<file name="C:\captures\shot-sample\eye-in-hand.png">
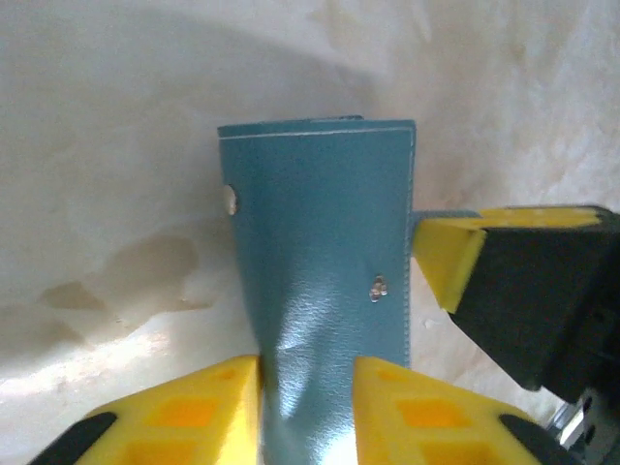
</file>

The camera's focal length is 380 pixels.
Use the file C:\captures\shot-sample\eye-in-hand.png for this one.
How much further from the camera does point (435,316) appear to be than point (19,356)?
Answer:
4.7 in
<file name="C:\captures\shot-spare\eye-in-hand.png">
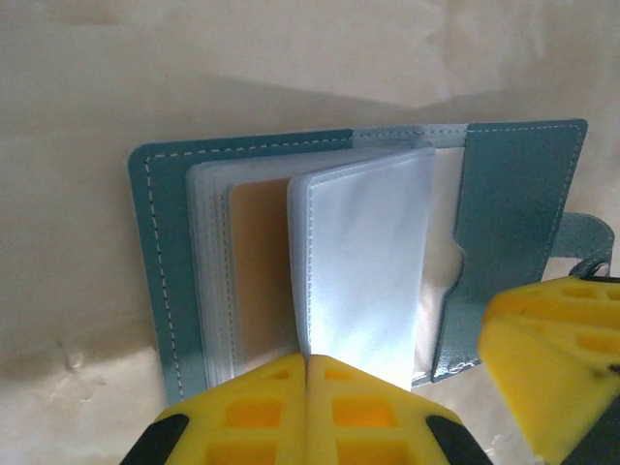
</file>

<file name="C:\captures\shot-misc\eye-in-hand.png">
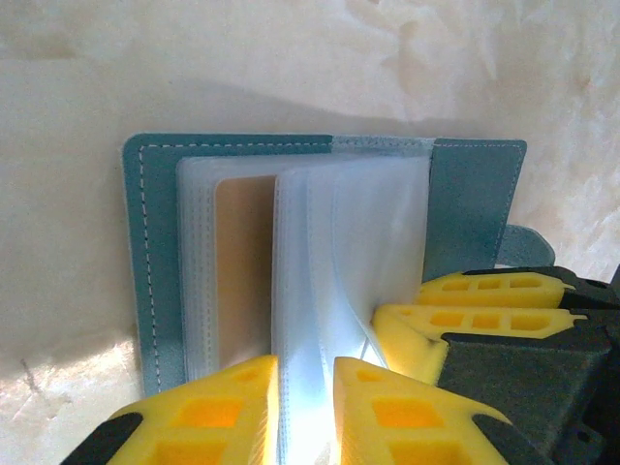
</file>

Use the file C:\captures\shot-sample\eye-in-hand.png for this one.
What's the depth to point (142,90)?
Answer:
3.7 in
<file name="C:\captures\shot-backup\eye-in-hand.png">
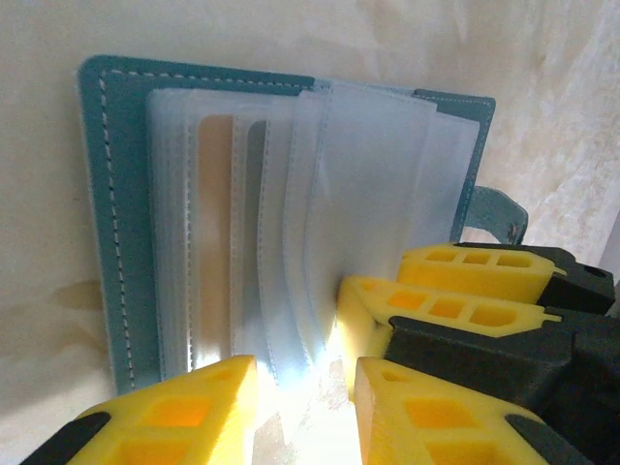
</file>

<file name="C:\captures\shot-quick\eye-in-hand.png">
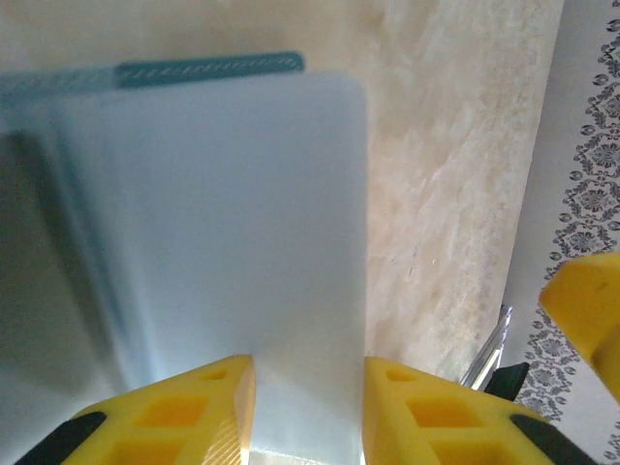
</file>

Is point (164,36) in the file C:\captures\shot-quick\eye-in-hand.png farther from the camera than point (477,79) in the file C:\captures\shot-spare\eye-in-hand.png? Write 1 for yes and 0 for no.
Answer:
0
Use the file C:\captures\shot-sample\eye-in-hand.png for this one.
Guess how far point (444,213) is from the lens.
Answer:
6.3 in
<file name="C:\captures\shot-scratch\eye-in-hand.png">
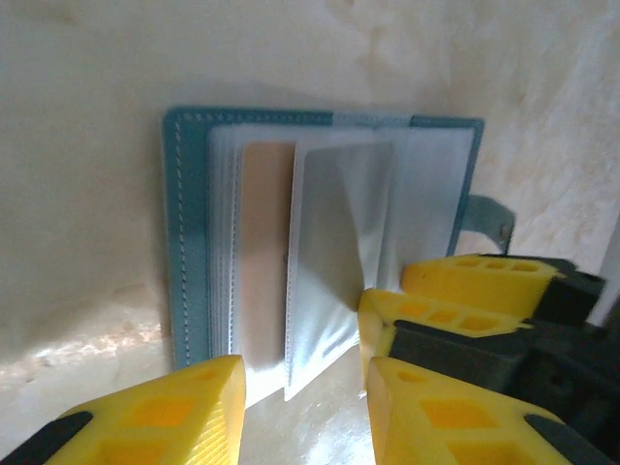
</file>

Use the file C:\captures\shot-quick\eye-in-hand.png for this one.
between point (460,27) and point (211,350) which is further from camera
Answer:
Point (460,27)
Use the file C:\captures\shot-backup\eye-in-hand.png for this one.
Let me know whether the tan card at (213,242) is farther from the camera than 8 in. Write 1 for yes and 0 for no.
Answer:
0
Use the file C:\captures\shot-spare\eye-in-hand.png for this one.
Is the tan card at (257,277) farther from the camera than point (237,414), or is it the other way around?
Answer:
The tan card at (257,277)
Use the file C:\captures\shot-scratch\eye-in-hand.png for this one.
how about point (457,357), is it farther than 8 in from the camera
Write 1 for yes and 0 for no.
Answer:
0
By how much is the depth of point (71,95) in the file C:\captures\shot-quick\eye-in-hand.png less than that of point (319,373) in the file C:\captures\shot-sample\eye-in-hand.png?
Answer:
0.8 in
